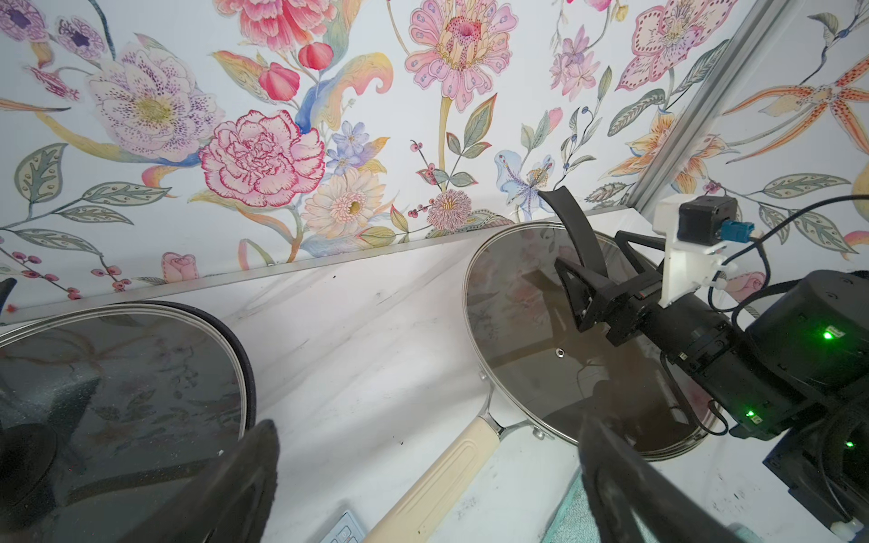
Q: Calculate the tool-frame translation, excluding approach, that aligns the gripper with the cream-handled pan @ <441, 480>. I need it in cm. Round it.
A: It's 1 centimeter to the right and 16 centimeters down.
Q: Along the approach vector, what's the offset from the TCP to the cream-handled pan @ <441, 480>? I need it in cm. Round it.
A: The cream-handled pan @ <441, 480>: 8 centimeters.
